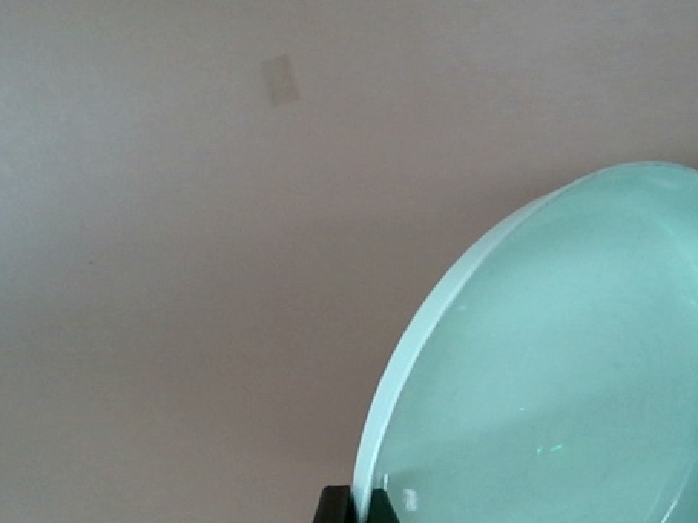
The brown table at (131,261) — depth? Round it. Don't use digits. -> fifty-one centimetres
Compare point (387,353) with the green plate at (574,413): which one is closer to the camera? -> the green plate at (574,413)
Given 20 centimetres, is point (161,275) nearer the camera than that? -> no
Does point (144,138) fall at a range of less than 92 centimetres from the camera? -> yes
